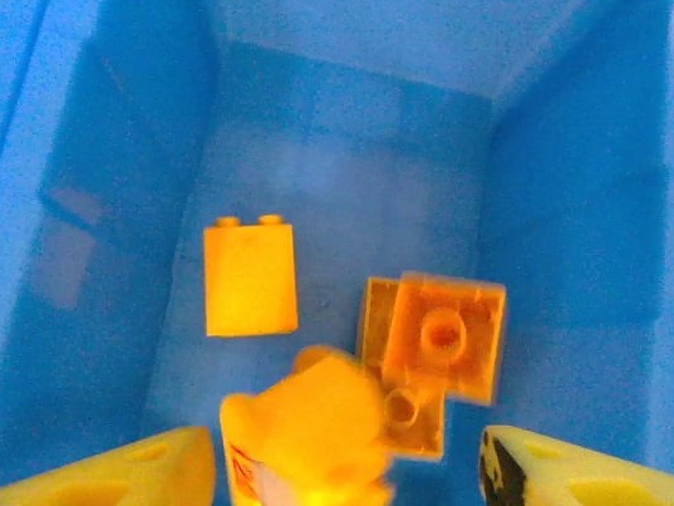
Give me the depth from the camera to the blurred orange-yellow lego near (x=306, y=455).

The z-distance from the camera to the blurred orange-yellow lego near (x=306, y=455) is 0.12 m.

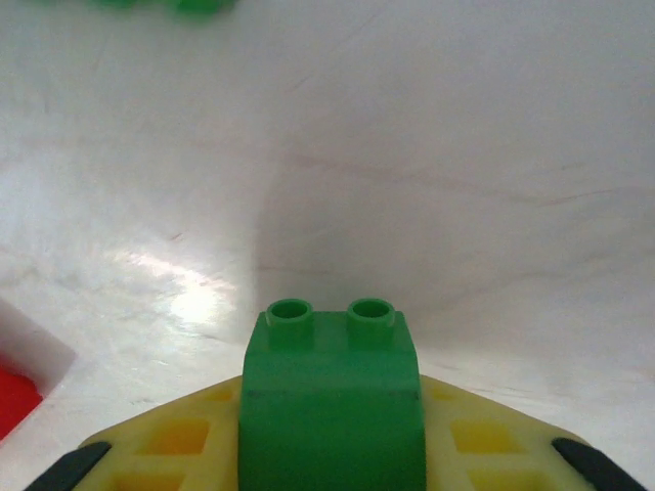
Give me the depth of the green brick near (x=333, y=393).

The z-distance from the camera to the green brick near (x=333, y=393) is 0.07 m.

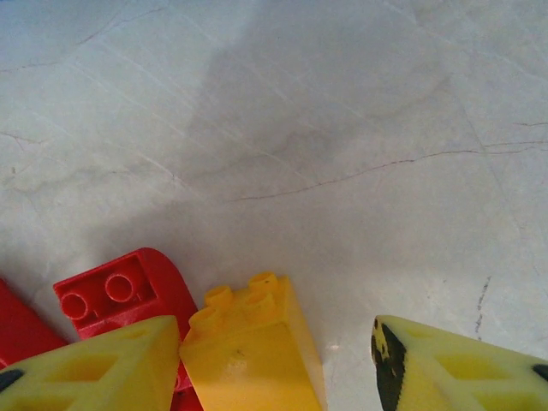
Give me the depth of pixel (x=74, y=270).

The z-distance from the camera to pixel (x=74, y=270) is 0.12 m.

